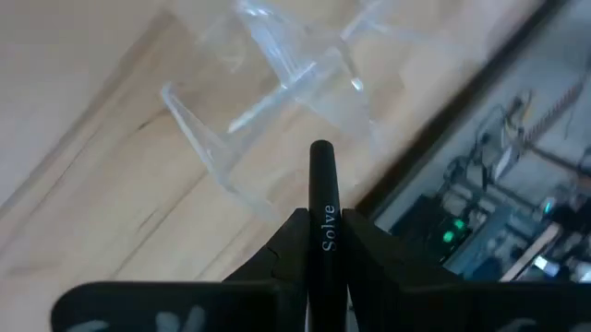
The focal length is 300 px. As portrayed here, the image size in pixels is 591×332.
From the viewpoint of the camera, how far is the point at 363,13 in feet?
0.63

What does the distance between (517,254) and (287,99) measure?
293.1 centimetres

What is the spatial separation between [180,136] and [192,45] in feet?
0.16

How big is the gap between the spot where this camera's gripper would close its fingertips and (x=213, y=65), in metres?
0.10

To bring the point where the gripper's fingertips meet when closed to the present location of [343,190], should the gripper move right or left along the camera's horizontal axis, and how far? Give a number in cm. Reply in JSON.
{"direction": "right", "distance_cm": 3.4}

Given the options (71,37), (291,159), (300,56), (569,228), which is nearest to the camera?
(71,37)

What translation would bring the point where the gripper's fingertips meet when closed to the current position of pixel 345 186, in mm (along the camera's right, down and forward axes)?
(36, 0, 176)

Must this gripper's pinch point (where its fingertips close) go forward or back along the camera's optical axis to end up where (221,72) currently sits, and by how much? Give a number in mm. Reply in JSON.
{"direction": "forward", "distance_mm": 50}

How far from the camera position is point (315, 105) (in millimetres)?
210

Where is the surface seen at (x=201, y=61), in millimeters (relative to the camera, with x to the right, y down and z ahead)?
(-48, -53, 151)

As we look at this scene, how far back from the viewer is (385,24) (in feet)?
0.68

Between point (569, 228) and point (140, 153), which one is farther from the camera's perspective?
point (569, 228)

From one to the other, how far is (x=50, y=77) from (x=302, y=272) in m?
0.13

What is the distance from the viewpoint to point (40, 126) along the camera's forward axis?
128 mm

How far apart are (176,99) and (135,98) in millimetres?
19

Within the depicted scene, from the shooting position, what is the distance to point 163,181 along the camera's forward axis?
0.17 m

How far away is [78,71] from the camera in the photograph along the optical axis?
4.92 inches

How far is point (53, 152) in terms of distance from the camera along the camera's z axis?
136mm

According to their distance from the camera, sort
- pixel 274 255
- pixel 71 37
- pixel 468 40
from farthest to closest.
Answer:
pixel 468 40 → pixel 71 37 → pixel 274 255

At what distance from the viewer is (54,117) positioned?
0.13 metres

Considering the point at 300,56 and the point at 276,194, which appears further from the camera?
the point at 276,194

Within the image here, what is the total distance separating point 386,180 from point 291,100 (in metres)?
0.16

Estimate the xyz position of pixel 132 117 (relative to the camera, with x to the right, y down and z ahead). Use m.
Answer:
(-0.080, -0.024, 0.147)

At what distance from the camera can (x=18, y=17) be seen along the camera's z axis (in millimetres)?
108

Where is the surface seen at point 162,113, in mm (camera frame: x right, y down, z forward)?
(-69, -27, 154)

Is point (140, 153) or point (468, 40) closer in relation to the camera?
point (140, 153)

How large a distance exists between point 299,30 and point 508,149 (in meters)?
3.42
